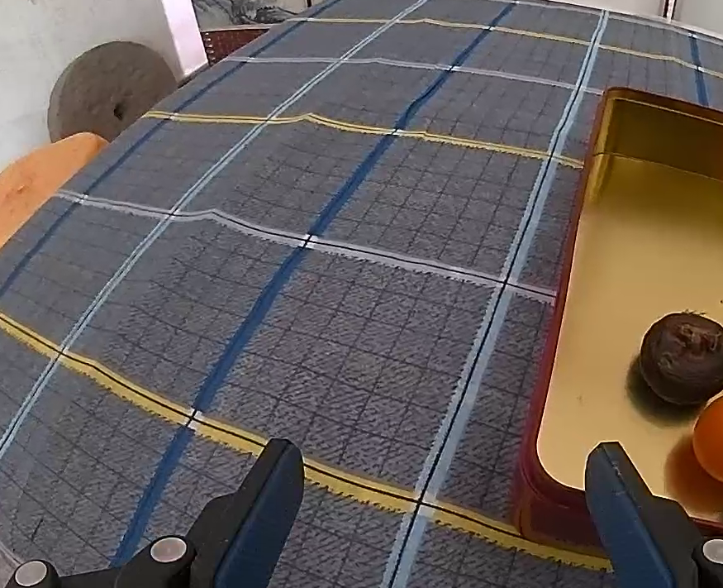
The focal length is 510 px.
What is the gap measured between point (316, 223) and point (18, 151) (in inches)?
55.75

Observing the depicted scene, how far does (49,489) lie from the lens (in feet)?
0.615

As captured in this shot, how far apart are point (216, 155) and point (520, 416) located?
26.7 centimetres

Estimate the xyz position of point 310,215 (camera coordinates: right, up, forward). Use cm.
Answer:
(-2.9, 4.3, 27.6)

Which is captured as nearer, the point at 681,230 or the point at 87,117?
the point at 681,230

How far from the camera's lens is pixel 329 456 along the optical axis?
183mm

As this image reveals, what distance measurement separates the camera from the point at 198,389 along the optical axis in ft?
0.695

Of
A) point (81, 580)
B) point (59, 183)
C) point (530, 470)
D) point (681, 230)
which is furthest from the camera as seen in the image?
point (59, 183)

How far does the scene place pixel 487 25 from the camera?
0.443m

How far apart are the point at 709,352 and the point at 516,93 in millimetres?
253

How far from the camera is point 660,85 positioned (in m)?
0.337

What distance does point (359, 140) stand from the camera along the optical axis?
1.049ft

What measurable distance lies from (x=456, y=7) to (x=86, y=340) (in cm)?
48.2

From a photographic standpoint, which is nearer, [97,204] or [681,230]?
[681,230]

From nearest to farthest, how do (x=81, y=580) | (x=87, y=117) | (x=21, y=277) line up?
(x=81, y=580)
(x=21, y=277)
(x=87, y=117)

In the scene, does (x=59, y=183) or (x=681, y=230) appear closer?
(x=681, y=230)

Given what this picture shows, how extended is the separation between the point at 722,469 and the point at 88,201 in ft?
1.309

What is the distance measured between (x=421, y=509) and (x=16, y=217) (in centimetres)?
76.6

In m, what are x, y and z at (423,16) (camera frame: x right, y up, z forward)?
(0.056, 0.294, 0.477)

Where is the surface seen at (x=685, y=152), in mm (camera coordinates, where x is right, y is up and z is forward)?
(188, 87, 247)

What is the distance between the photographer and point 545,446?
0.550 ft

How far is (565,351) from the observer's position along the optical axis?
0.633 ft

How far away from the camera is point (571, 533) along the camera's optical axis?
0.131 m
